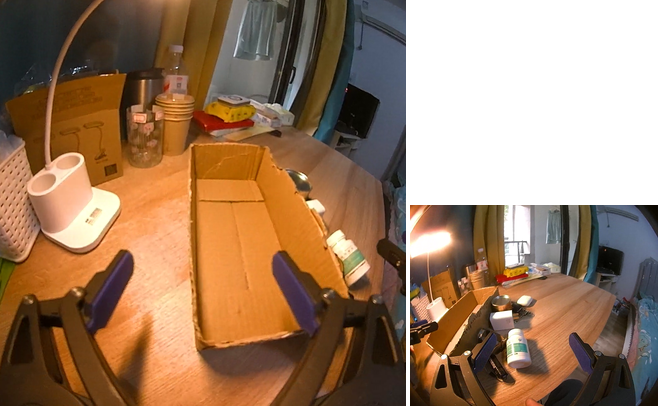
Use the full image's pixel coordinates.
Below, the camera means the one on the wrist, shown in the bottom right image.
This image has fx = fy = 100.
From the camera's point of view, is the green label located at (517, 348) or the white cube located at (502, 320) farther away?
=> white cube
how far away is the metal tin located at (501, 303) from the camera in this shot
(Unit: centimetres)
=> 24.4
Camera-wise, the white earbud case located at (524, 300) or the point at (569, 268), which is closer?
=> white earbud case located at (524, 300)
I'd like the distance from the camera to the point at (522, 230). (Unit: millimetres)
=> 1888
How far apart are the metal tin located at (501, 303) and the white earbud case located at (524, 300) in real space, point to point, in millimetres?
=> 99
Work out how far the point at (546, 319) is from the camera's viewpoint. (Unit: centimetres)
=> 27.6
